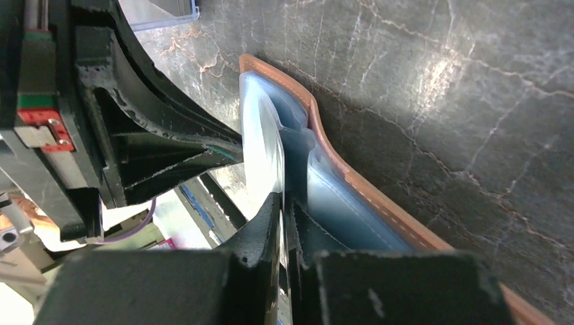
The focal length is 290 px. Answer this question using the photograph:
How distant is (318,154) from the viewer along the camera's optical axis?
13.1 centimetres

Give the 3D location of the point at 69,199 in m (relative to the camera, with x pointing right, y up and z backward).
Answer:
(-0.082, -0.014, -0.110)

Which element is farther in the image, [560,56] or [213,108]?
[213,108]

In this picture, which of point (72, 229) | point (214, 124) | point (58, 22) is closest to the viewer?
point (58, 22)

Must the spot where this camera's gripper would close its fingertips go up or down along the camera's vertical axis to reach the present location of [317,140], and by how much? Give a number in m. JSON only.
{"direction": "up", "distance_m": 0.028}

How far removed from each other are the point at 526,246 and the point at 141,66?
14.7 cm

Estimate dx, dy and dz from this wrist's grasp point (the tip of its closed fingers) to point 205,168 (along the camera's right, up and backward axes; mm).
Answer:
(-49, 14, -32)

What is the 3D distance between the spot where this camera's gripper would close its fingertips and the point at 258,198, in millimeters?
53

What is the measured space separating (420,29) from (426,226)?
6.7 cm

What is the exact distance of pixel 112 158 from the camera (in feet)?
0.382

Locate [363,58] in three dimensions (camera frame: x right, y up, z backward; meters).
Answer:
(0.027, 0.037, -0.102)

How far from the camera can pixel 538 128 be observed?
0.070 metres

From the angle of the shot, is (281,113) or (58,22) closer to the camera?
(58,22)

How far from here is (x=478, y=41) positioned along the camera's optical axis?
0.239 ft

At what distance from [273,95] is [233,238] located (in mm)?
83

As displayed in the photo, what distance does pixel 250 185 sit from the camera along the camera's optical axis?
0.680 feet

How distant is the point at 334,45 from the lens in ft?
0.360

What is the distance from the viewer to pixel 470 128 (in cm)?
8.2

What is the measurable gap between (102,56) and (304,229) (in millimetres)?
79

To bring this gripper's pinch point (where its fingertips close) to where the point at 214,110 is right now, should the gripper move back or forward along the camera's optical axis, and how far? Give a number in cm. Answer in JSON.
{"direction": "forward", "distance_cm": 7.3}

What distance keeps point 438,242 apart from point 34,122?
12.8 centimetres

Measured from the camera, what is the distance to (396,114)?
0.328 feet

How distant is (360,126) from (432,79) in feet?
0.110

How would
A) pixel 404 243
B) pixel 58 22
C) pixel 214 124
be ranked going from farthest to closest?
pixel 214 124, pixel 404 243, pixel 58 22

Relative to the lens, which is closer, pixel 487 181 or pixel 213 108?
pixel 487 181

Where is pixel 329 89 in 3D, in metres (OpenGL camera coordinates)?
(0.018, 0.030, -0.120)

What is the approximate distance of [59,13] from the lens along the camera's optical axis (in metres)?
0.085
